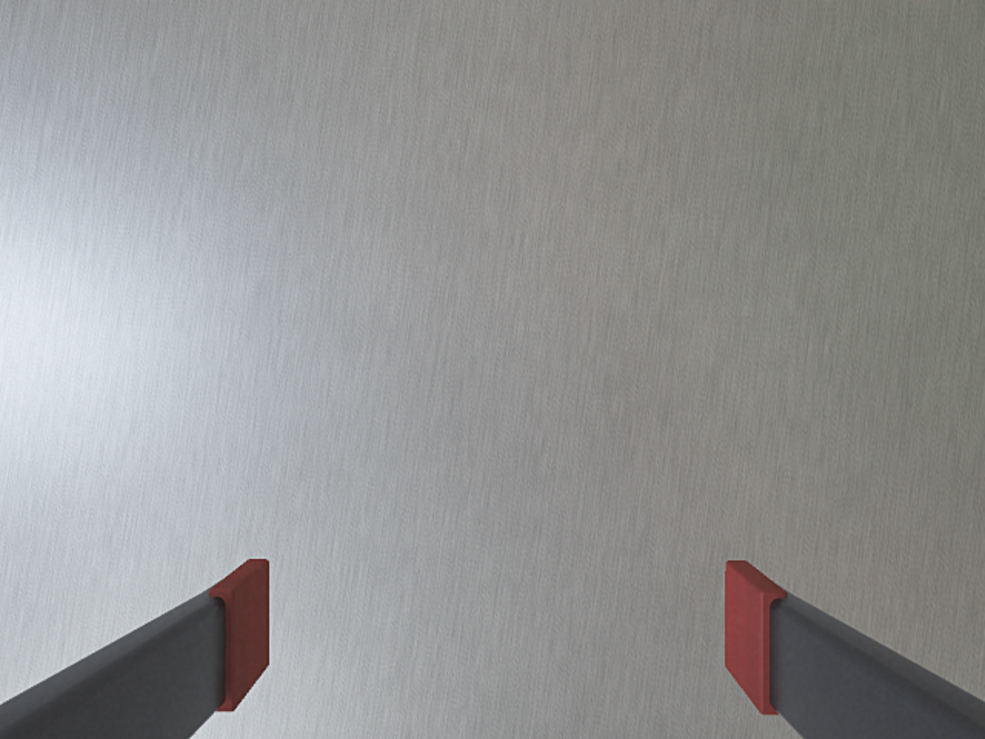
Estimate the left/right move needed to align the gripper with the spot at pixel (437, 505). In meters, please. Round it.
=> 0.03 meters to the left
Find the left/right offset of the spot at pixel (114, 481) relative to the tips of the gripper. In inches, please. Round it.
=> 7 inches to the left
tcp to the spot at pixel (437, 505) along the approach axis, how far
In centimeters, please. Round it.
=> 13 centimeters
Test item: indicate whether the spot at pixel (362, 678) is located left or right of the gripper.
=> Left
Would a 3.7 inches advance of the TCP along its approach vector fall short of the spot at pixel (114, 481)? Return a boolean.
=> True
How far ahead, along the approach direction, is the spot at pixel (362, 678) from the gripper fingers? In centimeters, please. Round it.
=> 12 centimeters
